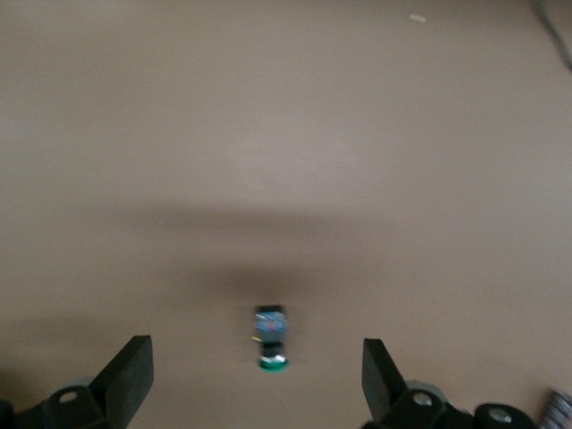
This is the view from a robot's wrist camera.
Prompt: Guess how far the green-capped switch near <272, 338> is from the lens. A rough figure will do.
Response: Its depth is about 0.45 metres.

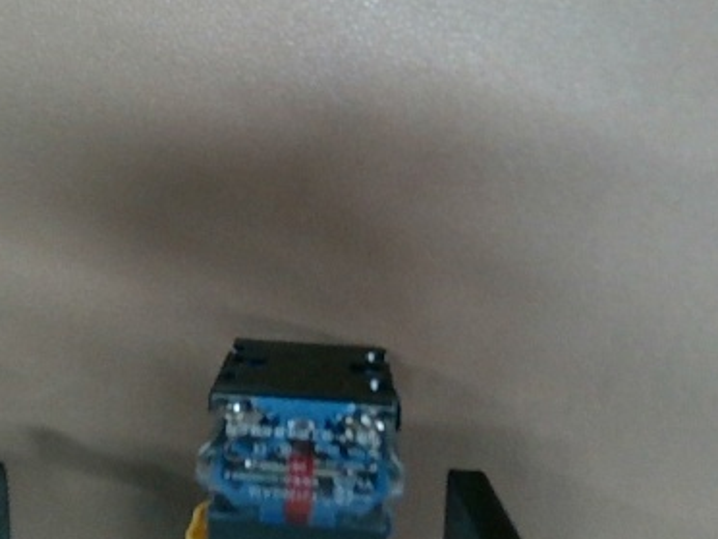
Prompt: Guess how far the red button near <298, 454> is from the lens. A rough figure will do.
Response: Its depth is about 0.14 metres.

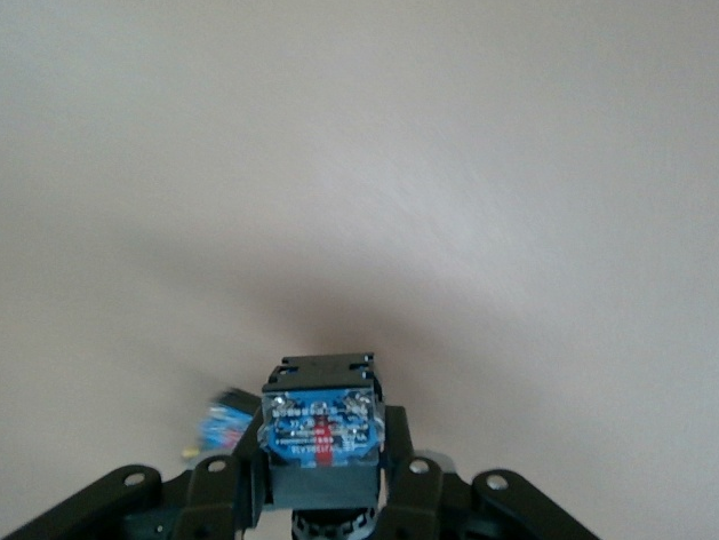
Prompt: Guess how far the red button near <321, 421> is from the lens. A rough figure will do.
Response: Its depth is about 0.12 metres.

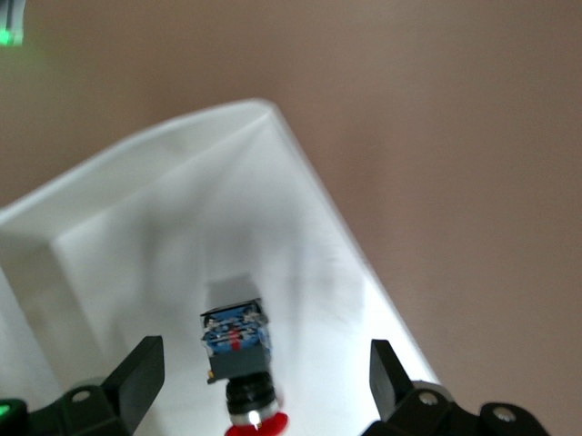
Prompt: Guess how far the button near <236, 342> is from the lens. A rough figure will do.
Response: Its depth is about 0.23 metres.

